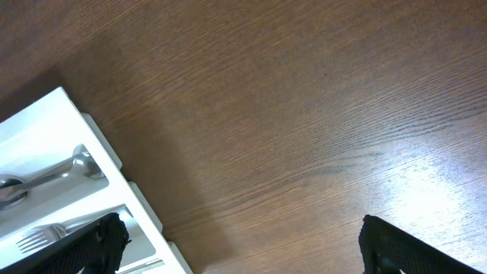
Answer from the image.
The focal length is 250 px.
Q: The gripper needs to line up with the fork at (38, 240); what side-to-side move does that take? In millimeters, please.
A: Left 317 mm.
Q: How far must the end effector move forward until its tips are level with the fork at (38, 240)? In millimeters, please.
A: About 205 mm.
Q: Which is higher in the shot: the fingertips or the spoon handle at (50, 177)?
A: The spoon handle at (50, 177).
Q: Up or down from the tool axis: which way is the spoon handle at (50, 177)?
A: Down.
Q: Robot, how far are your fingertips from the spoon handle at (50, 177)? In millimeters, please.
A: About 383 mm.
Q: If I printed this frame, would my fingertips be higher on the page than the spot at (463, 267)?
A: Yes.
